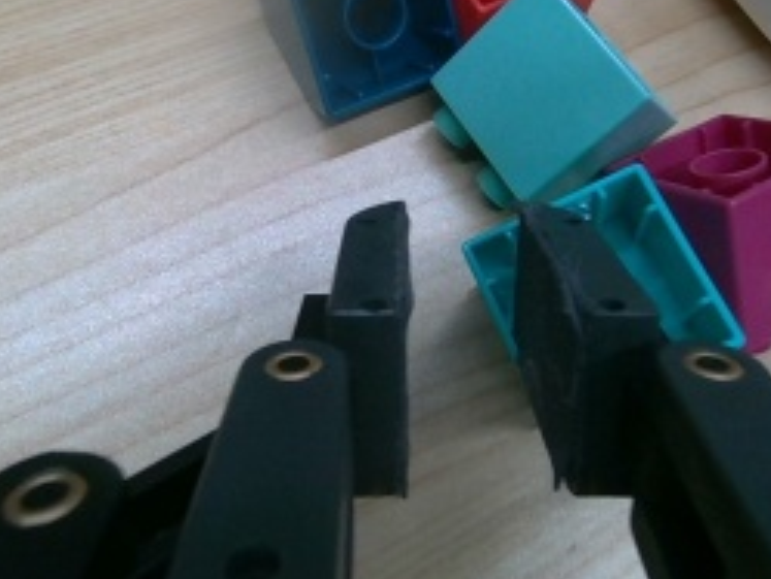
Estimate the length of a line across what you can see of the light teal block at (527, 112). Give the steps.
True size ~ 2.9 cm
Edge pixels: (482, 150), (611, 44)
Apparent size = sqrt((611 - 482)**2 + (150 - 44)**2) = 167 px
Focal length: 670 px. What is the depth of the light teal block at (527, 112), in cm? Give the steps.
Distance = focal length * true size / apparent size = 670 * 2.9 / 167 = 11.6 cm
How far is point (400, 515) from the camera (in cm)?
11.1
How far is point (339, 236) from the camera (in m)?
0.131
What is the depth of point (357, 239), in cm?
9.1
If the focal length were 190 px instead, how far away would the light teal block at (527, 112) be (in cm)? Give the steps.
Distance = focal length * true size / apparent size = 190 * 2.9 / 167 = 3.3 cm
